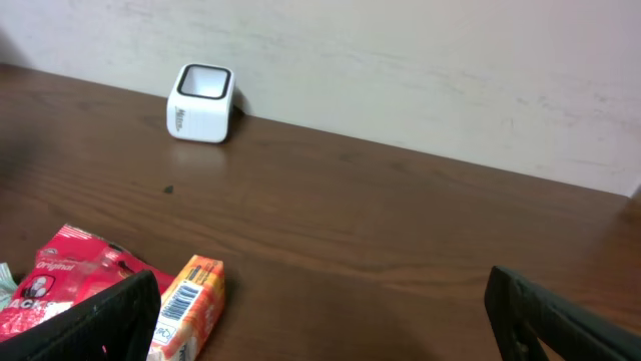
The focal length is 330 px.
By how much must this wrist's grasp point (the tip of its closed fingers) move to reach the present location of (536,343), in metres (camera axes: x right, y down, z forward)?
(0.056, 0.007, -0.012)

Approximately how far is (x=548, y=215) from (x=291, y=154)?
1.297 feet

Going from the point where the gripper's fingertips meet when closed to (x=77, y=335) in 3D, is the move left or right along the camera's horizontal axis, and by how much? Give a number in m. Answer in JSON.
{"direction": "left", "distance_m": 0.047}

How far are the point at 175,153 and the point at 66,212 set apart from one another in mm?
154

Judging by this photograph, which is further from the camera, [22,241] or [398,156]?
[398,156]

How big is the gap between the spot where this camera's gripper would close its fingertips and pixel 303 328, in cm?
19.1

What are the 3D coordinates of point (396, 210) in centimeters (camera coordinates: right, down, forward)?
(10.3, 4.1, 42.7)

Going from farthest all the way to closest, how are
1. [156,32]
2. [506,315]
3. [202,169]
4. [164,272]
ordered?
1. [156,32]
2. [202,169]
3. [164,272]
4. [506,315]

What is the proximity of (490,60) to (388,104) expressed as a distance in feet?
0.549

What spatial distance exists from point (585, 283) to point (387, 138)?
34.4 centimetres

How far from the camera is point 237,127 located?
21.93 inches

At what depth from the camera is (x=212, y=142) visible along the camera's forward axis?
0.496m

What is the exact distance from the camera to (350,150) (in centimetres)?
55.2

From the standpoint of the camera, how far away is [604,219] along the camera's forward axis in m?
0.500

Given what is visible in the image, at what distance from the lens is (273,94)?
0.578 metres

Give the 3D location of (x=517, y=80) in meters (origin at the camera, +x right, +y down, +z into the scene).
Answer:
(0.315, -0.155, 0.509)

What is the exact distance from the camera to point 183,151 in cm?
46.2

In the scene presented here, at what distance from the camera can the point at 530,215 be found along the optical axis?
0.471 m

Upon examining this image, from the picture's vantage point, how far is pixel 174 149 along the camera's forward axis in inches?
18.23

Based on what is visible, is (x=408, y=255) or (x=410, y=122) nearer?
(x=408, y=255)

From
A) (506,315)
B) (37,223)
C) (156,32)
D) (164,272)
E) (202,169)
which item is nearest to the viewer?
(506,315)

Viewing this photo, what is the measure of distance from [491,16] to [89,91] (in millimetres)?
679

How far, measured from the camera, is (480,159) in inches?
22.94

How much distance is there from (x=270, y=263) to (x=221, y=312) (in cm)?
6.7

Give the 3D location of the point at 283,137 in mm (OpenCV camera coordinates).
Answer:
(-57, -70, 553)

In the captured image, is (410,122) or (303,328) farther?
(410,122)

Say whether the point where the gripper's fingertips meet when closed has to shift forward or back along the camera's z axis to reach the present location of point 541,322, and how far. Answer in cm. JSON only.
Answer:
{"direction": "back", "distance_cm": 2.1}
